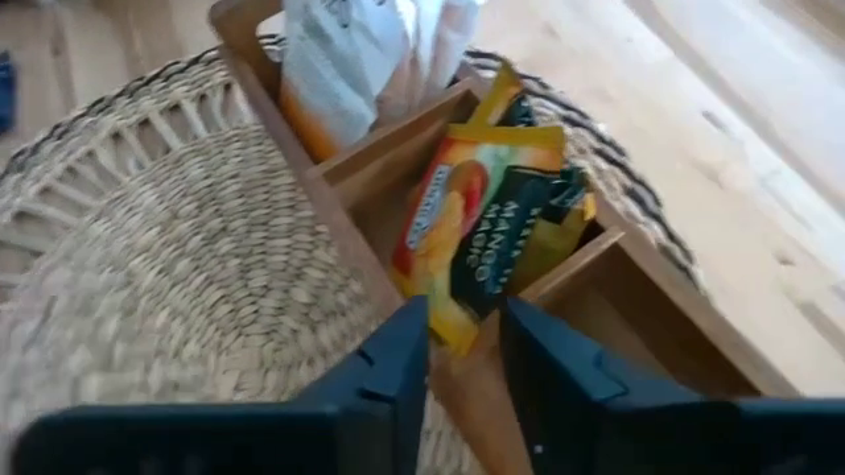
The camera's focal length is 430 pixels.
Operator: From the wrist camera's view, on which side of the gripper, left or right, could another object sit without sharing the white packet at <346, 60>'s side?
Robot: Right
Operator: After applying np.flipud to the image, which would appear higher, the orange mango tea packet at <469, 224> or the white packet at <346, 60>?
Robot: The orange mango tea packet
